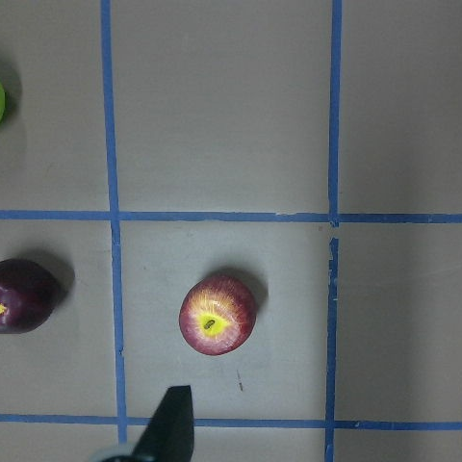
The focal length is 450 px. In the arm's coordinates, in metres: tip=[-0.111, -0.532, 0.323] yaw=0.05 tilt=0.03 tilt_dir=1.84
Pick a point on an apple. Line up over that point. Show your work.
Apple: at (218, 307)
Going straight down, the gripper lands at: (307, 260)
Offset right in the picture ≈ -0.090 m
Offset up in the picture ≈ -0.037 m
Picture right, in the arm's axes = (cos(yaw), sin(yaw)) = (cos(0.05), sin(0.05)) = (0.999, 0.050)
Picture up, in the arm's axes = (-sin(yaw), cos(yaw)) = (-0.050, 0.999)
Move = offset right × picture right + offset up × picture up = -0.090 × (0.999, 0.050) + (-0.037) × (-0.050, 0.999) = (-0.088, -0.041) m
Target = tip + move = (-0.111, -0.532) + (-0.088, -0.041) = (-0.199, -0.573) m
Distance to move = √((-0.088)² + (-0.041)²) = 0.097 m
Lined up already (within 0.02 m)? 0.097 ≥ 0.02, so no
